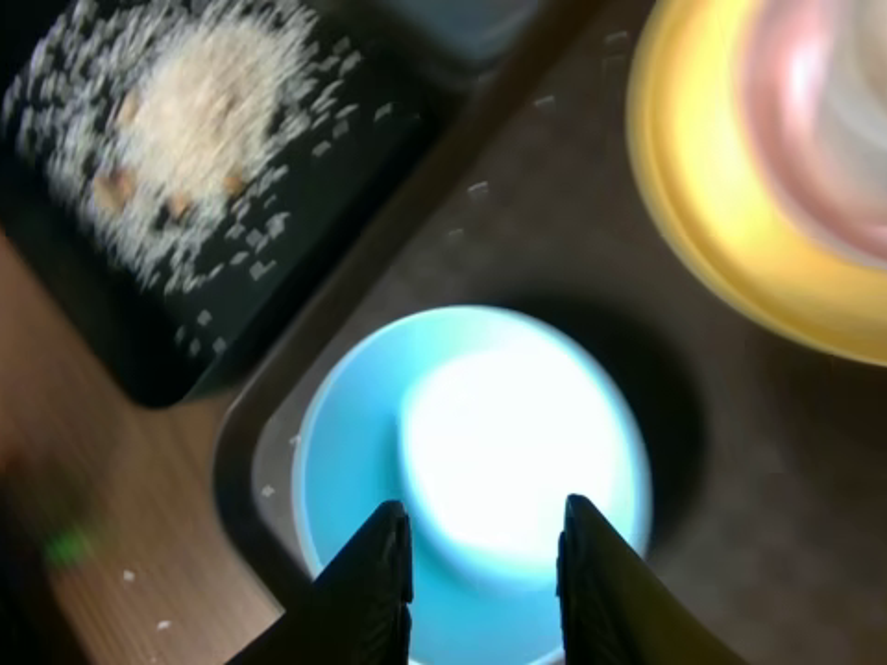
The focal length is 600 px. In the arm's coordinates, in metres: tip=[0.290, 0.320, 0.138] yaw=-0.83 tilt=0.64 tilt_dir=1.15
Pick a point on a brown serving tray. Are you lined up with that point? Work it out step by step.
Brown serving tray: at (862, 529)
Spot straight below the gripper: (580, 476)
Gap right in the image ~ 0.095 m
Gap up in the image ~ -0.015 m
Image right, in the arm's axes = (cos(yaw), sin(yaw)) = (cos(-0.83), sin(-0.83)) = (0.675, -0.738)
Image up, in the arm's axes = (-sin(yaw), cos(yaw)) = (0.738, 0.675)
Move = gap right * image right + gap up * image up = 0.095 * (0.675, -0.738) + (-0.015) * (0.738, 0.675) = (0.053, -0.080) m
Target = tip + move = (0.290, 0.320) + (0.053, -0.080) = (0.343, 0.240) m
Length of the move = sqrt(0.053**2 + (-0.080)**2) = 0.096 m
Lined up (within 0.02 m)? 0.096 >= 0.02, so no
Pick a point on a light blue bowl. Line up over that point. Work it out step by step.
Light blue bowl: at (481, 627)
Spot straight below the gripper: (580, 476)
Gap right in the image ~ -0.038 m
Gap up in the image ~ -0.056 m
Image right, in the arm's axes = (cos(yaw), sin(yaw)) = (cos(-0.83), sin(-0.83)) = (0.675, -0.738)
Image up, in the arm's axes = (-sin(yaw), cos(yaw)) = (0.738, 0.675)
Move = gap right * image right + gap up * image up = -0.038 * (0.675, -0.738) + (-0.056) * (0.738, 0.675) = (-0.067, -0.010) m
Target = tip + move = (0.290, 0.320) + (-0.067, -0.010) = (0.223, 0.310) m
Length of the move = sqrt((-0.067)**2 + (-0.010)**2) = 0.068 m
Lined up already (within 0.02 m)? 0.068 >= 0.02, so no
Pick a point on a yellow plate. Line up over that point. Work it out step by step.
Yellow plate: at (882, 316)
Spot straight below the gripper: (580, 476)
Gap right in the image ~ 0.104 m
Gap up in the image ~ 0.056 m
Image right, in the arm's axes = (cos(yaw), sin(yaw)) = (cos(-0.83), sin(-0.83)) = (0.675, -0.738)
Image up, in the arm's axes = (-sin(yaw), cos(yaw)) = (0.738, 0.675)
Move = gap right * image right + gap up * image up = 0.104 * (0.675, -0.738) + 0.056 * (0.738, 0.675) = (0.112, -0.039) m
Target = tip + move = (0.290, 0.320) + (0.112, -0.039) = (0.402, 0.281) m
Length of the move = sqrt(0.112**2 + (-0.039)**2) = 0.119 m
Lined up already (within 0.02 m)? 0.119 >= 0.02, so no
